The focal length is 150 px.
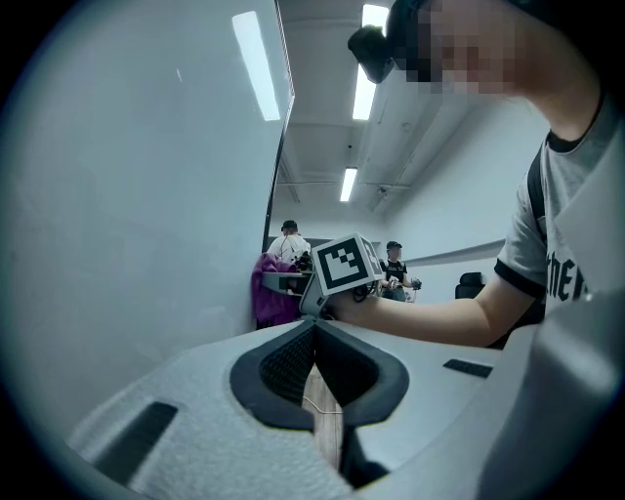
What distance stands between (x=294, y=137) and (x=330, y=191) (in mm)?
1970

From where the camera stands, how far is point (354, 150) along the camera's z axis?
2.49 meters

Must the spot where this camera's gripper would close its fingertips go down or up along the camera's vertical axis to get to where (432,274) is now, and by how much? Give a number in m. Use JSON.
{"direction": "down", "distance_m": 0.445}

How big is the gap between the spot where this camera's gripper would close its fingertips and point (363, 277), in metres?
0.08

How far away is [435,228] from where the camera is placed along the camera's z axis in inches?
82.02

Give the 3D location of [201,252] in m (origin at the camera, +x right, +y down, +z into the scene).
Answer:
(-0.116, 0.005, 0.135)

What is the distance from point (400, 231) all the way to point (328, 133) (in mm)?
2757

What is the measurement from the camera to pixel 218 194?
152 mm

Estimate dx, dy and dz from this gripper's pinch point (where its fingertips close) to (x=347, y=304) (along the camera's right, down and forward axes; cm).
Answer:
(4.1, 2.5, 8.2)

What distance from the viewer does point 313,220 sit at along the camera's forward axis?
4538 millimetres

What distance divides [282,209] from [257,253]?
15.161 ft

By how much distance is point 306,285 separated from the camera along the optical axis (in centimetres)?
20.7

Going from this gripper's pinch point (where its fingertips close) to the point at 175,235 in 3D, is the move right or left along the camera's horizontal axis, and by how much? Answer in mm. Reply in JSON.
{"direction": "left", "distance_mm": 126}

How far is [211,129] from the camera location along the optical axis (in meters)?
0.12

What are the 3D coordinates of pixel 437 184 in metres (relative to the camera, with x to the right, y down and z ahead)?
(2.116, -1.069, 1.932)

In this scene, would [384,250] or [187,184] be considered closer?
[187,184]

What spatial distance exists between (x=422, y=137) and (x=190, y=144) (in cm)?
278.4

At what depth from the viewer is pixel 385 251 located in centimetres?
407.2

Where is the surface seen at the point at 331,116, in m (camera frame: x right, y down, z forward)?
(0.310, -2.024, 1.829)

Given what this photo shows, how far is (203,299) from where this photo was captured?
136mm

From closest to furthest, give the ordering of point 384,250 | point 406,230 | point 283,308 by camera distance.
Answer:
point 283,308 → point 406,230 → point 384,250

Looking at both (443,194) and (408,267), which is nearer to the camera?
(443,194)

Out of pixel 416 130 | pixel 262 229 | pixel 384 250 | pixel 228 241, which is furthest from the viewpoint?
pixel 384 250

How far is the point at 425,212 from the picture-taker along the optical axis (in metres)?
2.34

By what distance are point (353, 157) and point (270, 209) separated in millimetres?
3083

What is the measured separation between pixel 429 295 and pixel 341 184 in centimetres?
299.6

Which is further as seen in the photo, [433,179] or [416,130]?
[433,179]
